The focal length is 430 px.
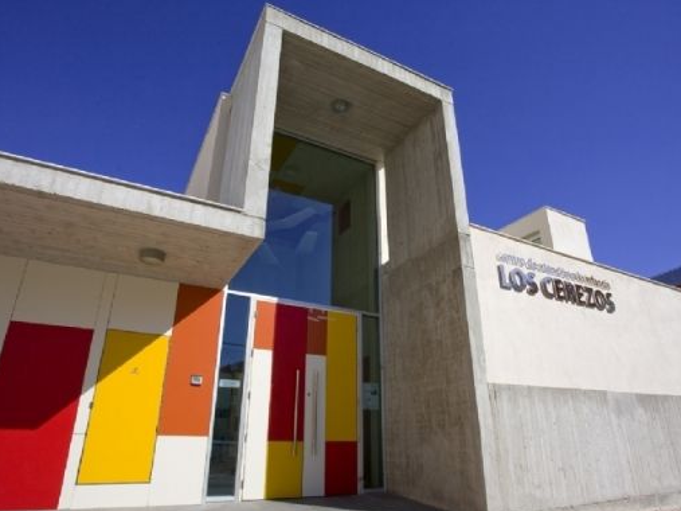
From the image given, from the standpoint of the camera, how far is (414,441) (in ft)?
24.1

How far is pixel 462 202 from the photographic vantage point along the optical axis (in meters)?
7.89

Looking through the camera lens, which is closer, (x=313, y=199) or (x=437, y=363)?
(x=437, y=363)

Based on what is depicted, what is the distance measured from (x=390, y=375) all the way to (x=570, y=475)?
335 cm

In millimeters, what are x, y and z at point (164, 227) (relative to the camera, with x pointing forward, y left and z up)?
(5577, 2306, 359)

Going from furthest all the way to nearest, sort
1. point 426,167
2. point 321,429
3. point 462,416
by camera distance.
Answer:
point 426,167
point 321,429
point 462,416

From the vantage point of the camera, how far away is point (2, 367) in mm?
5886

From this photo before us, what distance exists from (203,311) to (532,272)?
628cm

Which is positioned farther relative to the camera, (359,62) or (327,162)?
(327,162)

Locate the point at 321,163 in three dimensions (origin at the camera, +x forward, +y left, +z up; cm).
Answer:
(1045, 46, 225)

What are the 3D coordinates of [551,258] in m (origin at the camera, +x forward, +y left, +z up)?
(8.87, -4.39, -0.07)

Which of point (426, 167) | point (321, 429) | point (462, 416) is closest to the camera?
point (462, 416)

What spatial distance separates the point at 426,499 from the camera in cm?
678

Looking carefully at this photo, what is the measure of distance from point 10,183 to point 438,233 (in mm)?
6477

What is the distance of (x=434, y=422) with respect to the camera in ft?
22.9

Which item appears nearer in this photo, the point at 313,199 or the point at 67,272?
the point at 67,272

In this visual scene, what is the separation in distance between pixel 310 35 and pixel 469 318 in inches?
229

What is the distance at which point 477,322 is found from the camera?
690 cm

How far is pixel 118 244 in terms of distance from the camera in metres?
5.99

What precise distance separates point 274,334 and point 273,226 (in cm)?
262

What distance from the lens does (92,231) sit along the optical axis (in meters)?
5.68

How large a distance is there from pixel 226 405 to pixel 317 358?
1.90 meters

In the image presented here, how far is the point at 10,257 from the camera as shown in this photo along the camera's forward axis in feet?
20.9
